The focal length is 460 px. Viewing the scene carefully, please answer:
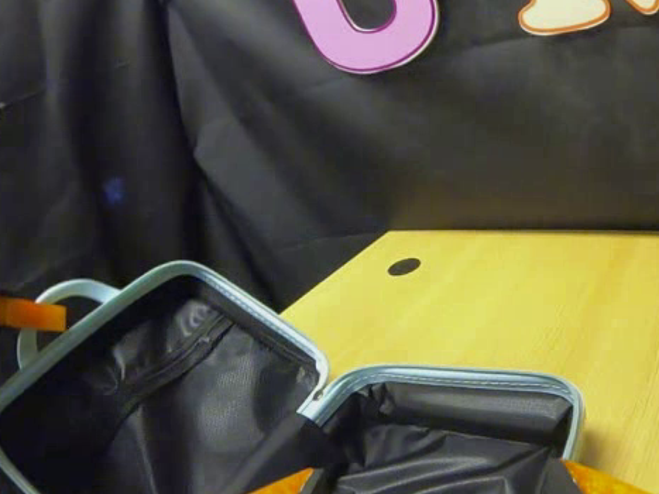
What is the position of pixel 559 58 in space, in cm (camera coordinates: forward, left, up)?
(49.4, -28.3, 29.1)

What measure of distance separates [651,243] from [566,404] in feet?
1.29

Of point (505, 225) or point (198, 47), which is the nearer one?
point (505, 225)

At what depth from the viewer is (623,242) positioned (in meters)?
0.55

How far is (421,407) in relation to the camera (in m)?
0.35

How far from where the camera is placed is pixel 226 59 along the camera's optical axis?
82.5 centimetres

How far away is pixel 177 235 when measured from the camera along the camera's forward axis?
0.91 metres

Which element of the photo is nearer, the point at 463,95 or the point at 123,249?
the point at 463,95

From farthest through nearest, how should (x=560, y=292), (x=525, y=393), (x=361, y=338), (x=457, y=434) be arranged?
(x=361, y=338)
(x=560, y=292)
(x=457, y=434)
(x=525, y=393)

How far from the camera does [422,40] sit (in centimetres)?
58.5

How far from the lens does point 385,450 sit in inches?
13.76

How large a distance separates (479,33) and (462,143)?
0.19m

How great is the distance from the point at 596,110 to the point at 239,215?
2.376 ft

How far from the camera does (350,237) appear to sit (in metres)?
0.89

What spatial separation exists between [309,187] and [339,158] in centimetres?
10.4

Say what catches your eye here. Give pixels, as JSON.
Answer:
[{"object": "matching pale blue handle", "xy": [52, 295]}, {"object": "suitcase", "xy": [148, 292]}]

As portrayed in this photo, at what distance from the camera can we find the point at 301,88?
2.508ft

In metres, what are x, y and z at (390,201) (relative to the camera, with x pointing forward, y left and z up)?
(0.786, -0.104, 0.092)
